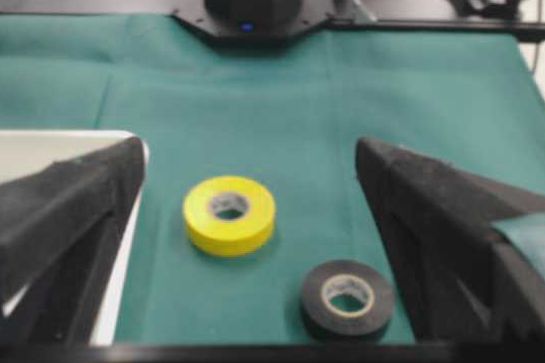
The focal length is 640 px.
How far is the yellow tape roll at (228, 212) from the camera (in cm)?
51.1
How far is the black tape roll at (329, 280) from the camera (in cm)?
45.4
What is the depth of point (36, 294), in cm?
12.7
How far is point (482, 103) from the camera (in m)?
0.688
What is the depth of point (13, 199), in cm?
11.3
